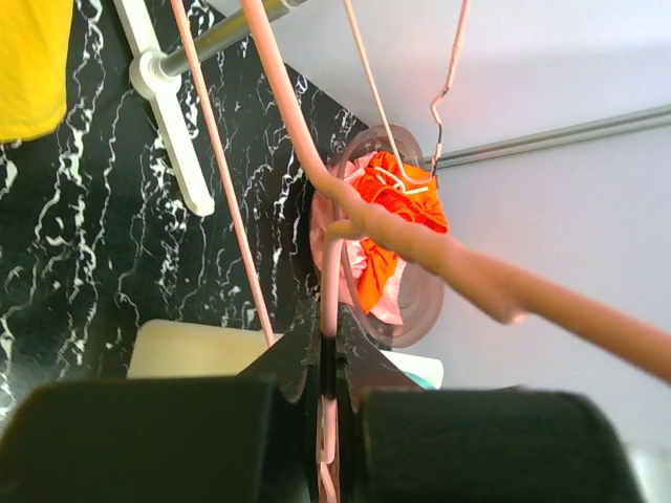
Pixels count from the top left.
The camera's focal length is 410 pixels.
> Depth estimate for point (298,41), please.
67.6 cm
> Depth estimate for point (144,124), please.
52.4 cm
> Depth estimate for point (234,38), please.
42.4 cm
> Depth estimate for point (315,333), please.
10.5 cm
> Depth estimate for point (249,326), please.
63.7 cm
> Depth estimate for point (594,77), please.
68.2 cm
